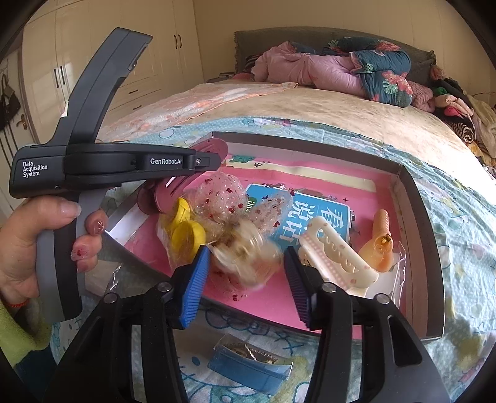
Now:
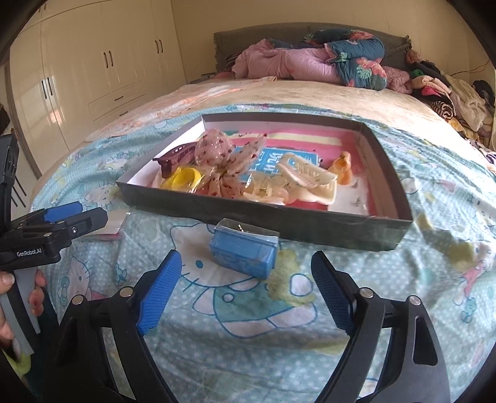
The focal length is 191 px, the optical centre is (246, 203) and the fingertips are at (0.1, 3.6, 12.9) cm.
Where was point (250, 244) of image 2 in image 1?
[256, 374]
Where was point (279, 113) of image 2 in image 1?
[304, 140]
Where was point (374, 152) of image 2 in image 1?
[415, 214]
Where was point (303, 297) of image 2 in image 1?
out of view
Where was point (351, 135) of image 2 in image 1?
[387, 179]
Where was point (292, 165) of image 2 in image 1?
[321, 240]
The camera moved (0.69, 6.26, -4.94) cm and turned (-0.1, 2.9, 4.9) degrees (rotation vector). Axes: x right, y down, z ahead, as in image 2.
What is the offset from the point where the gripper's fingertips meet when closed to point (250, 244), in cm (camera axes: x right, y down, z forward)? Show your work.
In image 1: (256, 374)
Lens distortion: too large to triangulate
Depth ≈ 11.9 cm
Right of the camera = (x - centre x) * depth / focal length = (250 - 246) * 11.9 / 191 = 0.2 cm
Down from the camera = (y - centre y) * depth / focal length = (244 - 203) * 11.9 / 191 = 2.6 cm
From the fingertips = (right, down, depth) - fingertips = (0.2, 2.6, 11.9) - (0.1, 3.6, 12.9) = (0.1, -1.0, -1.0) cm
Would closing now pinch that exact spot? maybe
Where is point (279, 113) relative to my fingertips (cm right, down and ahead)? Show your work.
In image 1: (304, 140)
Lens distortion: too large to triangulate
Depth ≈ 29.9 cm
Right of the camera ≈ 5.6 cm
Down from the camera ≈ -15.5 cm
From the fingertips = (right, down, depth) - fingertips = (5.6, -15.5, 29.9) - (0.1, 3.6, 12.9) = (5.5, -19.1, 17.0) cm
Would closing now pinch that exact spot? no
